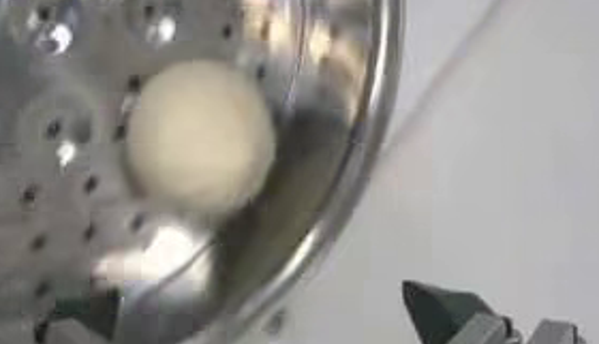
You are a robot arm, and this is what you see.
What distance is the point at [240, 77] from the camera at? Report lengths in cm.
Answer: Roughly 33.8 centimetres.
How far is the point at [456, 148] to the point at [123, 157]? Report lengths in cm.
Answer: Roughly 36.3 centimetres.
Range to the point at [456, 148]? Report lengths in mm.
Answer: Roughly 625 millimetres.
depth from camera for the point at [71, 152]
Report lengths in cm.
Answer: Roughly 32.2 centimetres.
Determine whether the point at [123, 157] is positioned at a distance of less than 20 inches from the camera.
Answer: Yes.
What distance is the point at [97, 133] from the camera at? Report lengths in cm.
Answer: Roughly 32.8 centimetres.
